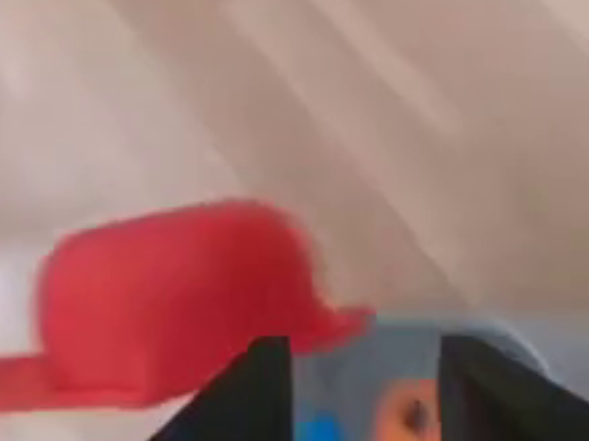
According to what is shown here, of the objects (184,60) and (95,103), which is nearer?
(184,60)

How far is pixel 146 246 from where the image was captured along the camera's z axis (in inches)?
7.34

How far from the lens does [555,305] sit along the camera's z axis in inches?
11.51

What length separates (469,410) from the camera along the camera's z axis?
0.092m

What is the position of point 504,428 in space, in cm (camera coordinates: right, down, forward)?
(2.0, 2.0, 8.3)

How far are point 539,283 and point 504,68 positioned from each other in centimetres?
7.5

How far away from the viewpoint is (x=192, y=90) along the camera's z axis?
41.1 cm

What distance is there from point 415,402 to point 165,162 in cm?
20.4

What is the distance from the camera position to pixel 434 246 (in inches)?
12.74

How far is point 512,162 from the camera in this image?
0.991ft

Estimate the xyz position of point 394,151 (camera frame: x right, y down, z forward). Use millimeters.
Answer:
(38, -26, 335)

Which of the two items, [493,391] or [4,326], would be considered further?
[4,326]

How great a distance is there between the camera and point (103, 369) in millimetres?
178

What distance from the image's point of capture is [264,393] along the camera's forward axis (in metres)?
0.090

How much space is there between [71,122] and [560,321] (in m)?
0.294

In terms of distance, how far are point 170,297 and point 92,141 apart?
30.3 centimetres

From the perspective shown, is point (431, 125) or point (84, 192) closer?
point (431, 125)
